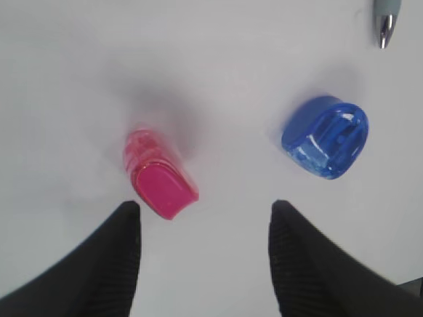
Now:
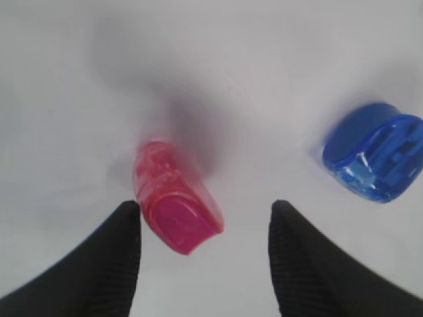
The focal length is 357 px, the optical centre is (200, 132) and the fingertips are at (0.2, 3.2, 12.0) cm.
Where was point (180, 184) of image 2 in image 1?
[161, 157]
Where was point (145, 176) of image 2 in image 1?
[132, 153]
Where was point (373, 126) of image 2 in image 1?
[319, 113]
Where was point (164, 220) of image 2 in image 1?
[149, 187]
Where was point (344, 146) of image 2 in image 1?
[297, 130]
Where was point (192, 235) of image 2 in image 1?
[174, 202]
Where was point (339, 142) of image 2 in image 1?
[293, 128]
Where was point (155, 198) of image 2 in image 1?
[140, 168]
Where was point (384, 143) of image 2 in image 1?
[329, 127]
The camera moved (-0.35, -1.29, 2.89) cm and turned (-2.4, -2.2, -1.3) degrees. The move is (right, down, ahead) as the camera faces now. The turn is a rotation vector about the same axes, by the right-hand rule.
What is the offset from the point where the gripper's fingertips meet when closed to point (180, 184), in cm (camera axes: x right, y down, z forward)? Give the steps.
Same point in image 1: (161, 157)
Lens distortion: small
With the camera's turn undone = (161, 157) rotated by (2.4, 2.2, 1.3) degrees = (175, 141)
Parallax in y = 141 - 184 = -43 px
Pixels from centre = 141 - 132 = 9 px
Depth = (focal length * move down - pixels from centre * move ahead) / parallax = (357 * (-1.29) - 9 * 2.89) / (-43) = (-460.53 - 26.01) / (-43) = -486.54 / (-43) = 11.3 cm
Right of the camera = (x - centre x) * depth / focal length = (180 - 200) * 11.3 / 357 = -0.6 cm
Down from the camera = (y - centre y) * depth / focal length = (184 - 132) * 11.3 / 357 = 1.6 cm
Offset = (right, down, depth) - fingertips = (-0.6, 1.6, 11.3) - (0.2, 3.2, 12.0) = (-0.8, -1.6, -0.7) cm
Would the fingertips close on that exact spot? maybe
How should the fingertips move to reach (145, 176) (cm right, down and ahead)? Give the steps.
Same point in image 1: (132, 153)
Lens distortion: small
With the camera's turn undone = (132, 153) rotated by (2.4, 2.2, 1.3) degrees = (146, 137)
Parallax in y = 137 - 176 = -39 px
Pixels from centre = 137 - 132 = 5 px
Depth = (focal length * move down - pixels from centre * move ahead) / parallax = (357 * (-1.29) - 5 * 2.89) / (-39) = (-460.53 - 14.45) / (-39) = -474.98 / (-39) = 12.2 cm
Right of the camera = (x - centre x) * depth / focal length = (145 - 200) * 12.2 / 357 = -1.9 cm
Down from the camera = (y - centre y) * depth / focal length = (176 - 132) * 12.2 / 357 = 1.5 cm
Offset = (right, down, depth) - fingertips = (-1.9, 1.5, 12.2) - (0.2, 3.2, 12.0) = (-2.1, -1.7, 0.2) cm
Would the fingertips close on that exact spot? maybe
